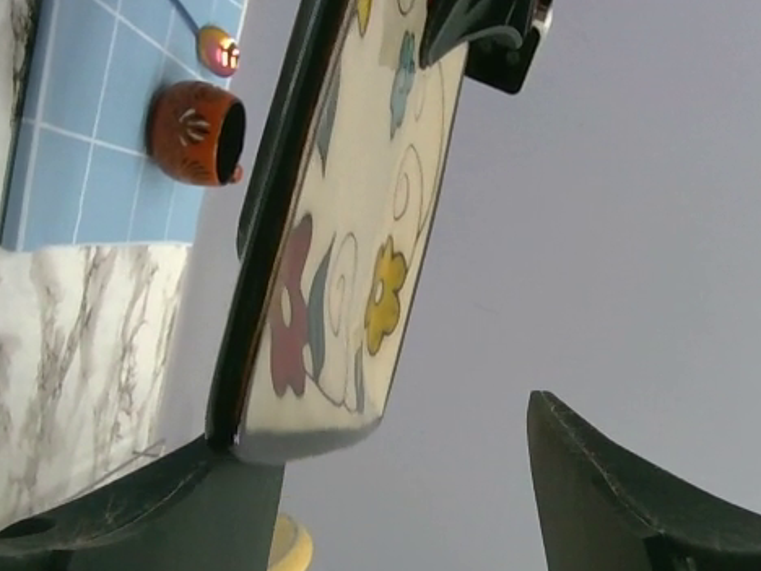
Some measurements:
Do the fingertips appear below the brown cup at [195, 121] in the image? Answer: Yes.
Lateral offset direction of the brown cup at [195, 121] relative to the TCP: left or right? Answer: Left.
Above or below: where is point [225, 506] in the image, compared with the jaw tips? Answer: Below.
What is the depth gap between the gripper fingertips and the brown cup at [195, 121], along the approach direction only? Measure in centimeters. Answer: About 34.7 centimetres.
